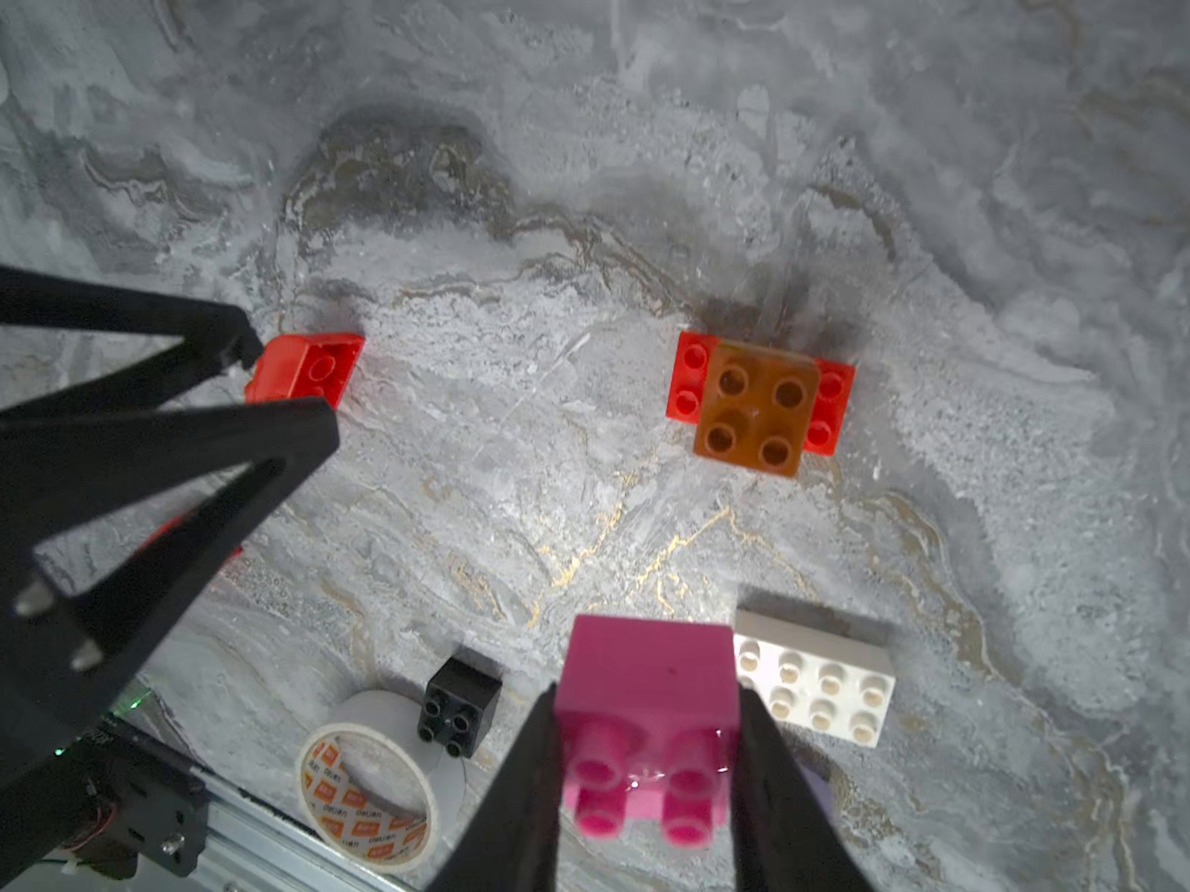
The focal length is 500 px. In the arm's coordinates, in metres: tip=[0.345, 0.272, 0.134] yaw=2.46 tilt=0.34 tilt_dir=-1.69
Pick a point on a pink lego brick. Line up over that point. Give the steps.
Pink lego brick: at (648, 718)
Where the gripper would land: (655, 721)
Error right in the picture ≈ 0.001 m
Error up in the picture ≈ 0.008 m
Picture right, in the arm's axes = (cos(yaw), sin(yaw)) = (cos(2.46), sin(2.46)) = (-0.777, 0.630)
Picture up, in the arm's axes = (-sin(yaw), cos(yaw)) = (-0.630, -0.777)
Move = error right * picture right + error up * picture up = 0.001 * (-0.777, 0.630) + 0.008 * (-0.630, -0.777) = (-0.006, -0.006) m
Target = tip + move = (0.345, 0.272) + (-0.006, -0.006) = (0.339, 0.266) m
Distance to move = sqrt((-0.006)^2 + (-0.006)^2) = 0.008 m
Lined up before moving (within 0.02 m)? 0.008 < 0.02, so yes
